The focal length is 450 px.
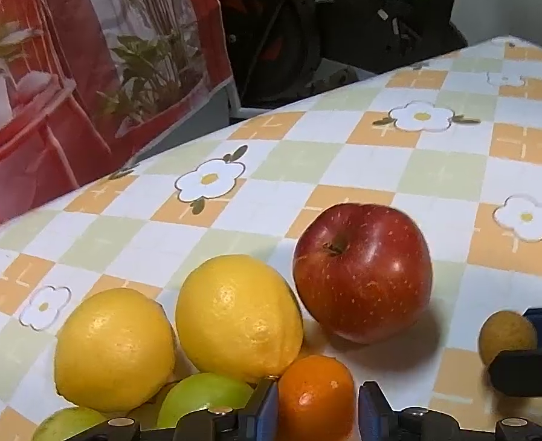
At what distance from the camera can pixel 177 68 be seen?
1.086m

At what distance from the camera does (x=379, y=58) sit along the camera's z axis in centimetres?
117.4

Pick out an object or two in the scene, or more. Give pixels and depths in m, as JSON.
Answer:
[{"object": "red apple", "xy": [362, 277], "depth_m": 0.174}, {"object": "checked flower tablecloth", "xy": [506, 166], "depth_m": 0.287}, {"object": "exercise bike", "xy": [342, 15], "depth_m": 1.118}]

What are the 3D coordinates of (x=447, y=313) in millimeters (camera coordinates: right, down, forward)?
(87, 45, 209)

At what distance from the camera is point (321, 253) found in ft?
0.620

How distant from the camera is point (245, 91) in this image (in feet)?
4.522

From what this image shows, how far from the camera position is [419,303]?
0.177 metres

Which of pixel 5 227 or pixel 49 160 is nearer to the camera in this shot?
pixel 5 227

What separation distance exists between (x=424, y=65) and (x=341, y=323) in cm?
36.9

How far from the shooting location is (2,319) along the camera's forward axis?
0.284 metres

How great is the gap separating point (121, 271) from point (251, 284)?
0.446ft

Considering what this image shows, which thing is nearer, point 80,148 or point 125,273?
point 125,273

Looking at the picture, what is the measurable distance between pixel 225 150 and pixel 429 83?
20.5 centimetres

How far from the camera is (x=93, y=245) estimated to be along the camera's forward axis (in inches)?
12.61

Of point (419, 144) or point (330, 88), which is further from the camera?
point (330, 88)

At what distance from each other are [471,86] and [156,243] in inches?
12.39

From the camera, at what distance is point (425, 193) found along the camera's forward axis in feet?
0.922

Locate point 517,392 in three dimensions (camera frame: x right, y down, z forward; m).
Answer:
(0.091, 0.062, 0.140)
